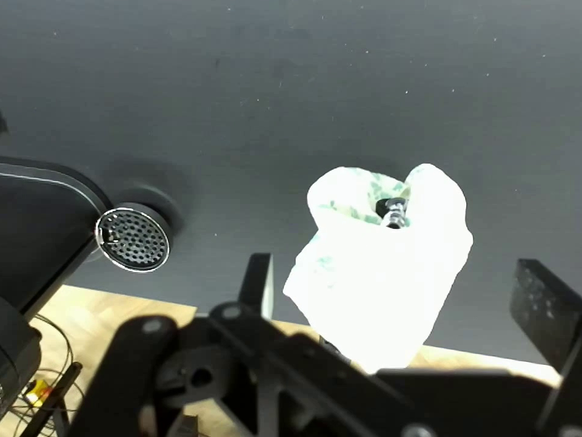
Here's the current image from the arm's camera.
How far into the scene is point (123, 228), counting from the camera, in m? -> 0.545
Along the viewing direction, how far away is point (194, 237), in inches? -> 22.7
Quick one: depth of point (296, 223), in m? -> 0.547
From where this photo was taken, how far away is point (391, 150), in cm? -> 48.4
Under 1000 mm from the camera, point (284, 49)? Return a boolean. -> true
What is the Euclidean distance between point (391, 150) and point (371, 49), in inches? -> 4.3
